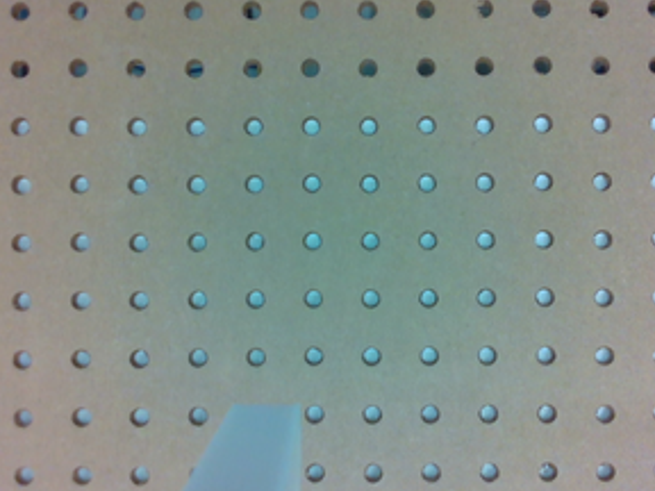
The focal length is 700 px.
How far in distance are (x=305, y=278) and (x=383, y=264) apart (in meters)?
0.04

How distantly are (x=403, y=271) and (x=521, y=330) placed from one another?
0.189 ft

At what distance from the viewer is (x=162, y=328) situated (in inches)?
12.07

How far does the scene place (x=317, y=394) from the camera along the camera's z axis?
30.6 cm

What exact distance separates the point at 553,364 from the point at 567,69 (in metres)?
0.13

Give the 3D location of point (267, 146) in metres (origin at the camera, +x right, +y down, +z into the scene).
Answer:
(-0.026, -0.043, 0.306)

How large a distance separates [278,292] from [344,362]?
42 mm

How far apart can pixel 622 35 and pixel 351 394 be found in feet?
0.64

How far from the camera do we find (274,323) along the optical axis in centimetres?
30.6

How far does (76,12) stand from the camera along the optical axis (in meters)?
0.31

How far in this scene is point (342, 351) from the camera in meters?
0.31

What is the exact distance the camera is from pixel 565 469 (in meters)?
0.31

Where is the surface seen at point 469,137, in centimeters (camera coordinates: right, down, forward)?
(6.2, -4.7, 30.6)

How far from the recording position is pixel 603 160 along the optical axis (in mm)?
306

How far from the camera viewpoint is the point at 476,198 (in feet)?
1.00

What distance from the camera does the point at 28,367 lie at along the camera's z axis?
0.31 metres

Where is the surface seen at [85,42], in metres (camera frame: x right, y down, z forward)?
(-0.105, -0.088, 0.306)

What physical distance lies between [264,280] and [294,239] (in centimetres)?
2.2
